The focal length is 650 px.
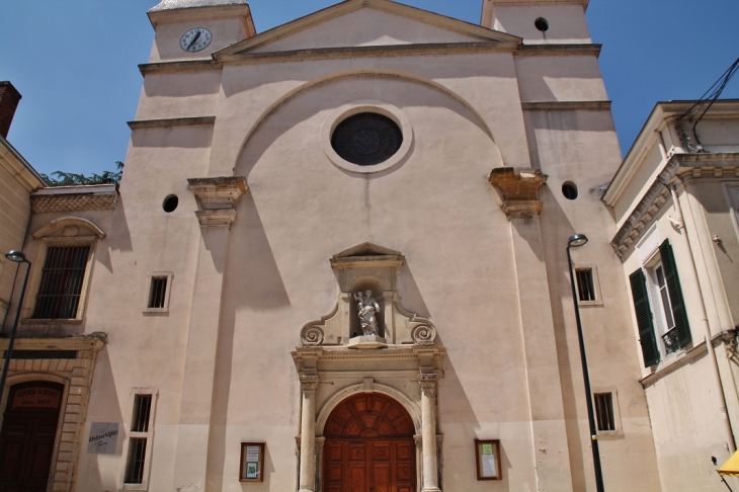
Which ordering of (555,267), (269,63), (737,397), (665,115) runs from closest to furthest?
(737,397) < (665,115) < (555,267) < (269,63)

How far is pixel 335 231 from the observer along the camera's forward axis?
1725 centimetres

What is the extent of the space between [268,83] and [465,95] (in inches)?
228

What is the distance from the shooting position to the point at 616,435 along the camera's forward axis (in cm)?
1470

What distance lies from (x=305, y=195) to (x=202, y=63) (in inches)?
231

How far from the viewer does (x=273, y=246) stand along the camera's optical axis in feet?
56.6

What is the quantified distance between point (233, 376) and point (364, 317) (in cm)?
351

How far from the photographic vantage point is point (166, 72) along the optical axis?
20250 mm

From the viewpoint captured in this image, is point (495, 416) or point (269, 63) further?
point (269, 63)

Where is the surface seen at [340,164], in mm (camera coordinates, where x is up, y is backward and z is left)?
(2250, -18016, 797)

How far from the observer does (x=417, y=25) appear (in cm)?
1986

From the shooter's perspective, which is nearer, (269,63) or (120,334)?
(120,334)

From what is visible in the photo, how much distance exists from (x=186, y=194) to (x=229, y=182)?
4.70ft

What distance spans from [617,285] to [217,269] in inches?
398

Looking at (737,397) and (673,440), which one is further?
(673,440)

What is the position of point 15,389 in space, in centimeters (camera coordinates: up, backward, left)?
(-360, -1639, 889)

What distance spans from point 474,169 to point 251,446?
914cm

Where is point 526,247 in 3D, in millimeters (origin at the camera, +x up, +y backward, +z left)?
(-38, -16516, -3985)

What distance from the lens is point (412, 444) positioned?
15.1 metres

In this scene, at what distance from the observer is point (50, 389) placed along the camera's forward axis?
643 inches

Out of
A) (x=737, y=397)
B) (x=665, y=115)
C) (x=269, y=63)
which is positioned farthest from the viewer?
(x=269, y=63)

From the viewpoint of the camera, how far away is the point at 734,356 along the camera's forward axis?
1124 centimetres

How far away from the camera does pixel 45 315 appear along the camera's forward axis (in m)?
17.2
